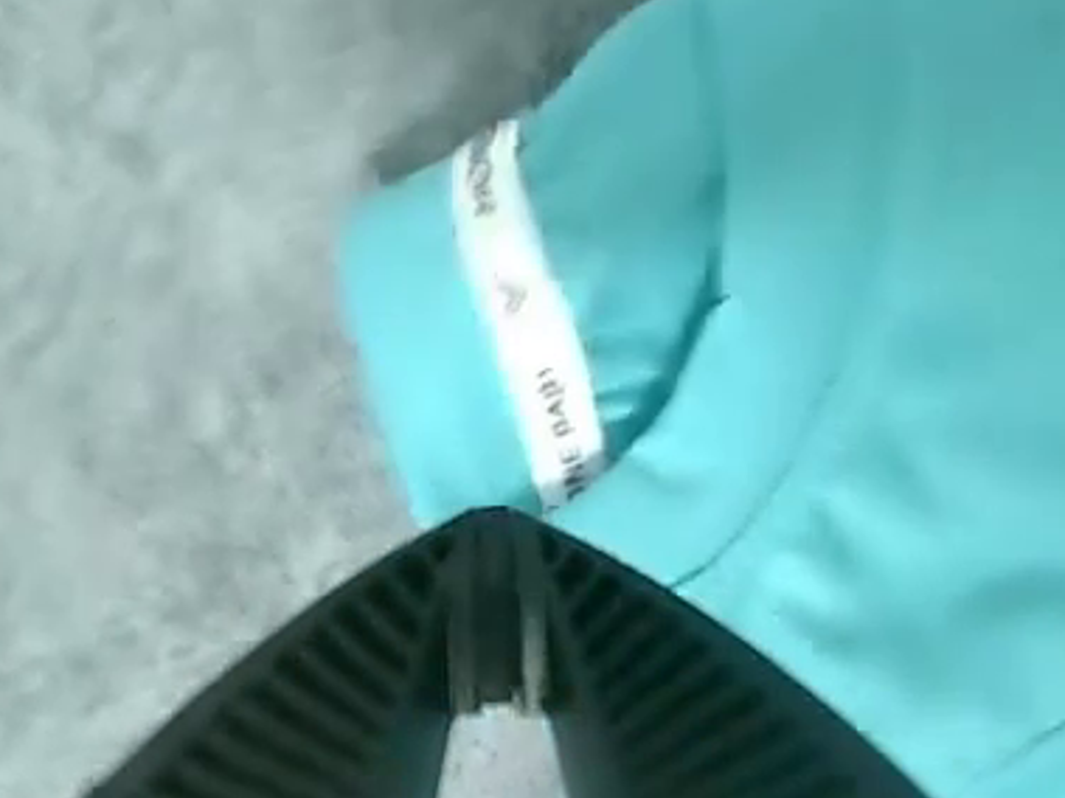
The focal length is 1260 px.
[request] how wide the white label strip near column 540, row 355 is?
[reply] Around 0.4 inches
[request] How far into the scene is the teal fabric near column 1057, row 422, counting from the camera?
[reply] Around 7.1 inches
[request] How far is the white label strip near column 540, row 355 from where the picture was taken?
[reply] Around 6.9 inches
